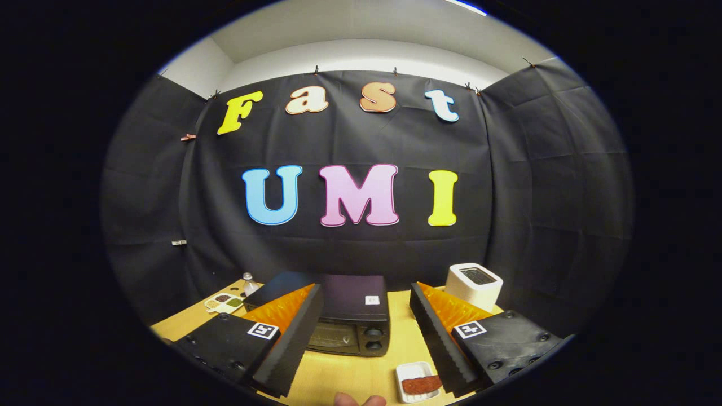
How much extra depth does point (342, 142) have over point (272, 291)?
Answer:
416 millimetres
How much extra depth does point (400, 215) have over point (275, 306)?
Answer:
720 millimetres
How much extra depth does point (410, 185) have over point (436, 325)?
Answer:
740 millimetres
How far does the camera sit from point (463, 277)?
Answer:
462 millimetres
What's the as-the-crow-flies distance from point (436, 325) to point (275, 306)?
Answer:
102 millimetres
